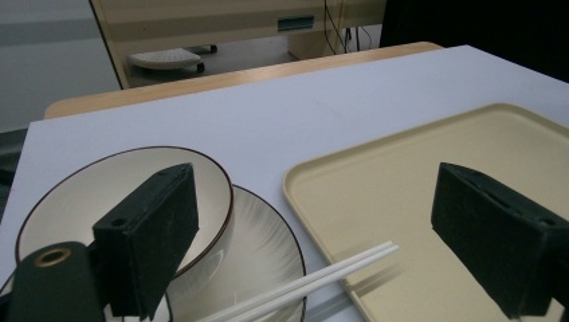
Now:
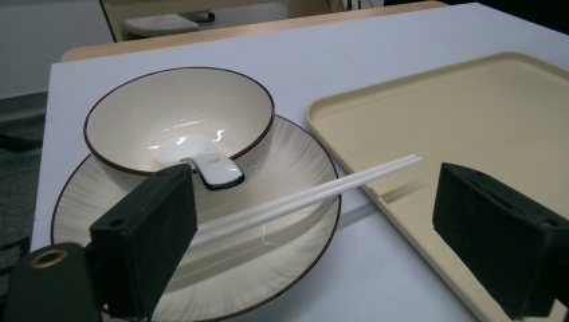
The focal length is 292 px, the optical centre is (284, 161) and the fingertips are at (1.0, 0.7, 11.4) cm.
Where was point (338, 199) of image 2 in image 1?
[303, 302]
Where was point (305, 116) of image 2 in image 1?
[281, 184]
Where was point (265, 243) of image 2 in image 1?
out of view
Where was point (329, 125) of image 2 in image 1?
[306, 194]
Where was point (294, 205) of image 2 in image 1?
[253, 314]
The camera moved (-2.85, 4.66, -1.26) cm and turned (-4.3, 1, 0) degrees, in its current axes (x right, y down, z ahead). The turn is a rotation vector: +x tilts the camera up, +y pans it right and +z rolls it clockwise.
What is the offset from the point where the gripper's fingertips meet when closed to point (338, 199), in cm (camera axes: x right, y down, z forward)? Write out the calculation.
In image 1: (303, 302)
Lens distortion: small
Corrected for the turn = (303, 302) rotated by (4.3, -1, 0) degrees = (297, 276)
Disparity in y = 276 − 199 = 77 px
Pixels from centre = 276 − 161 = 115 px
Depth = (focal length × move down − pixels from centre × move ahead) ÷ disparity = (292 × 4.66 − 115 × (-1.26)) ÷ 77 = (1360.72 − (-144.9)) ÷ 77 = 1505.62 ÷ 77 = 19.6 cm
Right of the camera = (x − centre x) × depth ÷ focal length = (338 − 284) × 19.6 ÷ 292 = 3.6 cm
Down from the camera = (y − centre y) × depth ÷ focal length = (199 − 161) × 19.6 ÷ 292 = 2.6 cm
Offset = (right, down, depth) − fingertips = (3.6, 2.6, 19.6) − (1.0, 0.7, 11.4) = (2.6, 1.9, 8.2) cm
Between the fingers? no
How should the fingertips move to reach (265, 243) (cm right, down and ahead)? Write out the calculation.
In image 1: out of view, so can't triangulate
Depth by eye ≈ 19.4 cm
Right of the camera = (x − centre x) × depth ÷ focal length = (265 − 284) × 19.4 ÷ 292 = -1.3 cm
Down from the camera = (y − centre y) × depth ÷ focal length = (243 − 161) × 19.4 ÷ 292 = 5.4 cm
Offset = (right, down, depth) − fingertips = (-1.3, 5.4, 19.4) − (1.0, 0.7, 11.4) = (-2.3, 4.7, 8.0) cm
Between the fingers? no
